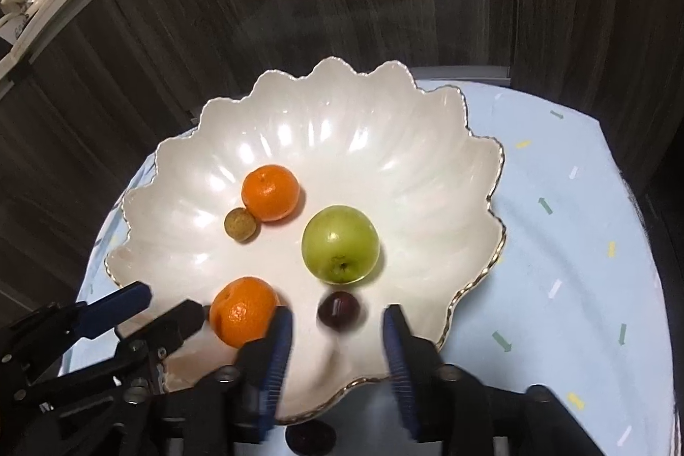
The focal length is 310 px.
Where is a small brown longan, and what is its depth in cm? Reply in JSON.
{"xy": [241, 225], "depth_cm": 23.4}
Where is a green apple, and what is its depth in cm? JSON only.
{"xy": [340, 243], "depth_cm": 17.9}
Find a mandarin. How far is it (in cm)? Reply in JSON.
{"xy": [270, 192], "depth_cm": 22.9}
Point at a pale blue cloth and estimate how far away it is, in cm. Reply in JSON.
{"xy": [561, 238], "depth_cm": 18.5}
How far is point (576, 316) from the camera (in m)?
0.15
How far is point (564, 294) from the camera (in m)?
0.17
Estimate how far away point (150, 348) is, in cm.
11.1
